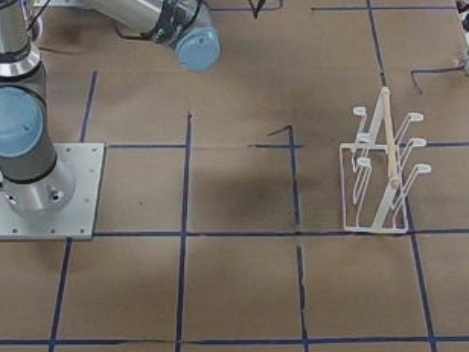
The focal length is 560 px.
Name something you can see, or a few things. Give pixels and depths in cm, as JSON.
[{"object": "white wire cup rack", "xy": [375, 183], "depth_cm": 122.9}]
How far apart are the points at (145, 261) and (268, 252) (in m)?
0.254
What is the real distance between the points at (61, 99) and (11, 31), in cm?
36.5
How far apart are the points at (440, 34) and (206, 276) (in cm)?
93.8
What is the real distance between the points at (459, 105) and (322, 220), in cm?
48.2
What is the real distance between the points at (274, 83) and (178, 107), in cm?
24.9
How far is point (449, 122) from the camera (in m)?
1.324
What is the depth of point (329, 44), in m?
1.463
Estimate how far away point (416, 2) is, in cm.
154.9
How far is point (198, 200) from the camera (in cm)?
122.1
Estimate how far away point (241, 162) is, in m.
1.274
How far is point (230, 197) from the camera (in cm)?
122.6
